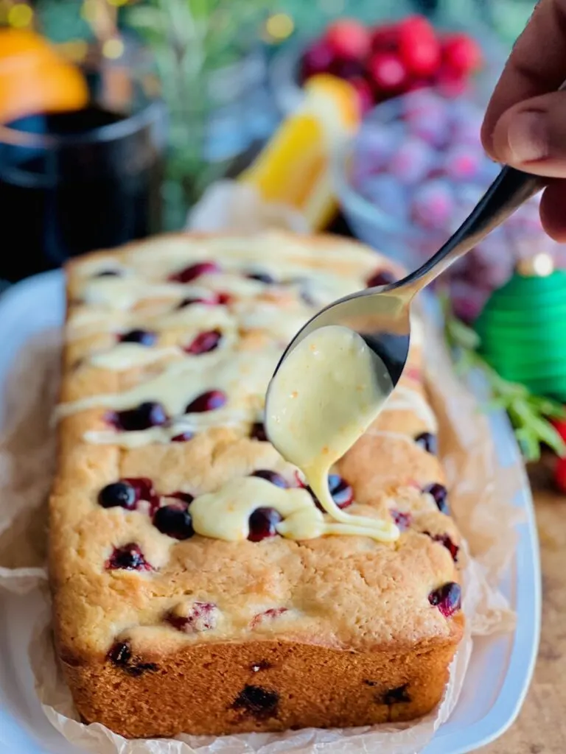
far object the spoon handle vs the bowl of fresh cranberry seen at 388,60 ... The bowl of fresh cranberry
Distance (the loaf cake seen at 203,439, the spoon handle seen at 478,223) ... 116 millimeters
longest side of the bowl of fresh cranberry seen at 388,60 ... 120 millimeters
